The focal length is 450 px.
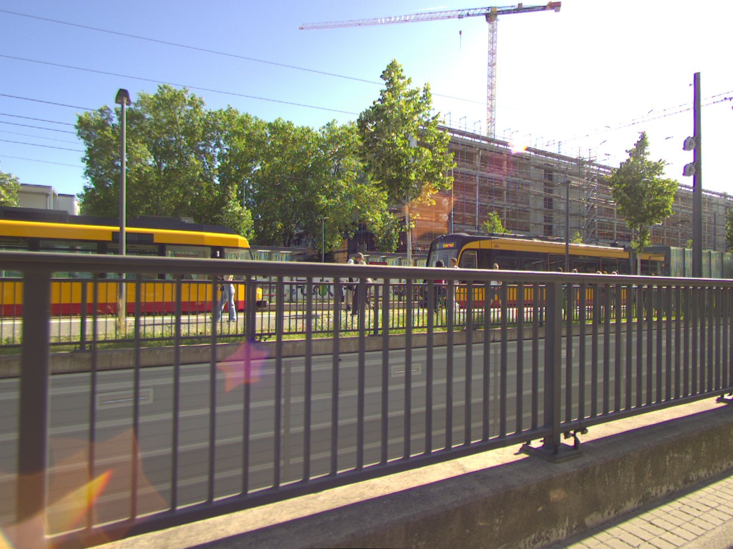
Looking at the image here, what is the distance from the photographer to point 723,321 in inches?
144

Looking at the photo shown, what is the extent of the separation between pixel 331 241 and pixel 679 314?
41976mm

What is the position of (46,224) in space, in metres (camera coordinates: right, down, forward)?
(-9.85, -1.47, 13.68)

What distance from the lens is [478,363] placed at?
1008cm

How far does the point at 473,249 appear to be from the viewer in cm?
1915

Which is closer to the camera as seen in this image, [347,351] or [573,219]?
[347,351]

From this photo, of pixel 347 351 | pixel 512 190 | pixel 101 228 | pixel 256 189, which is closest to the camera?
pixel 347 351

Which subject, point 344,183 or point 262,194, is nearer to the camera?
point 262,194

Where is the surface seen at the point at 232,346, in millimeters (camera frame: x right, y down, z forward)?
(-2200, 1128, 7321)

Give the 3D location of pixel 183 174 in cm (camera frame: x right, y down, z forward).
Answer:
(-1882, -988, 4607)

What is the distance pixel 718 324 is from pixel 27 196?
43.9 meters

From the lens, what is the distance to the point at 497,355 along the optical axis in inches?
412

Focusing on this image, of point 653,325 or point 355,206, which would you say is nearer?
point 653,325

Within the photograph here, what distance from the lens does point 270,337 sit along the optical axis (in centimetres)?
797

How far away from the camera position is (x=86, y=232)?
1419cm

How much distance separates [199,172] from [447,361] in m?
41.9

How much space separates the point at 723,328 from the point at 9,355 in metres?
7.88

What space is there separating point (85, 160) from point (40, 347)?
146ft

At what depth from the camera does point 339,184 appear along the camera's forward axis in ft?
139

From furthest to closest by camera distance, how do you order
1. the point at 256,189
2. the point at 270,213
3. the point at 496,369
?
the point at 256,189 → the point at 270,213 → the point at 496,369

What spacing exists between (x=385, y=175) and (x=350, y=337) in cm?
370

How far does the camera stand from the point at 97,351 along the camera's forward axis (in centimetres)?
630

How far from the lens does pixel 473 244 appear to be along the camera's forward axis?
1897cm
